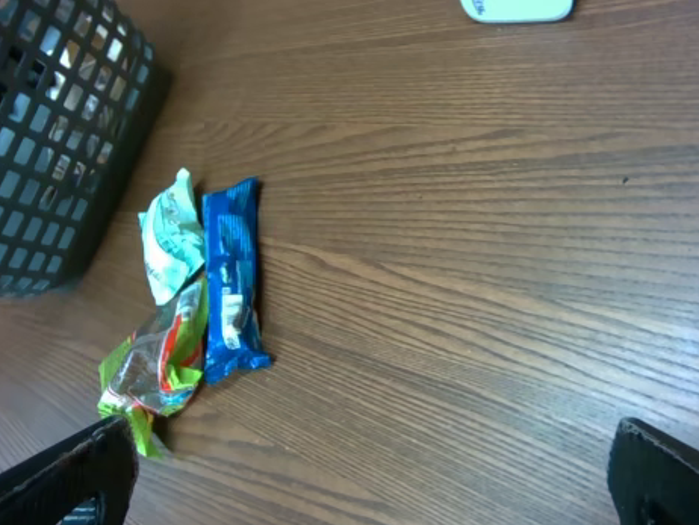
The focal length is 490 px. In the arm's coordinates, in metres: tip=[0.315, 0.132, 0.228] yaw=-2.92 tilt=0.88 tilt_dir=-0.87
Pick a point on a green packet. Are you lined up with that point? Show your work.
Green packet: at (150, 371)
Going straight down, the gripper lands at: (562, 433)
Offset right in the picture ≈ -0.319 m
Offset up in the picture ≈ 0.047 m
Picture right, in the arm's axes = (cos(yaw), sin(yaw)) = (cos(-2.92), sin(-2.92)) = (-0.976, -0.220)
Picture up, in the arm's axes = (-sin(yaw), cos(yaw)) = (0.220, -0.976)
Move = offset right × picture right + offset up × picture up = -0.319 × (-0.976, -0.220) + 0.047 × (0.220, -0.976) = (0.322, 0.024) m
Target = tip + move = (0.315, 0.132) + (0.322, 0.024) = (0.637, 0.156) m
Length of the move = √(0.322² + 0.024²) = 0.323 m
Lined up (within 0.02 m)? 0.323 ≥ 0.02, so no
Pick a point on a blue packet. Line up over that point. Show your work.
Blue packet: at (233, 348)
Going straight down, the gripper lands at: (562, 433)
Offset right in the picture ≈ -0.244 m
Offset up in the picture ≈ 0.064 m
Picture right, in the arm's axes = (cos(yaw), sin(yaw)) = (cos(-2.92), sin(-2.92)) = (-0.976, -0.220)
Picture up, in the arm's axes = (-sin(yaw), cos(yaw)) = (0.220, -0.976)
Move = offset right × picture right + offset up × picture up = -0.244 × (-0.976, -0.220) + 0.064 × (0.220, -0.976) = (0.252, -0.009) m
Target = tip + move = (0.315, 0.132) + (0.252, -0.009) = (0.567, 0.123) m
Length of the move = √(0.252² + (-0.009)²) = 0.252 m
Lined up to begin with (within 0.02 m)? 0.252 ≥ 0.02, so no
